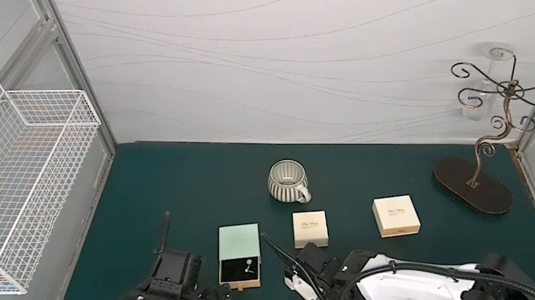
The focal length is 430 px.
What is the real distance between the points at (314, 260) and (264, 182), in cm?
40.5
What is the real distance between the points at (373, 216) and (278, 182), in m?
0.253
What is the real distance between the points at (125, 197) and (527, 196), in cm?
105.4
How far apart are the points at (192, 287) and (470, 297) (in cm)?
41.3
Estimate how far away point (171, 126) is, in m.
1.226
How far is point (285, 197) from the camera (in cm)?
107.7
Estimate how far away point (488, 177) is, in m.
1.168
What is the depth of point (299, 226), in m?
1.023
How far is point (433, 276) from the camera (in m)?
0.569
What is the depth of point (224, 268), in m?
0.963
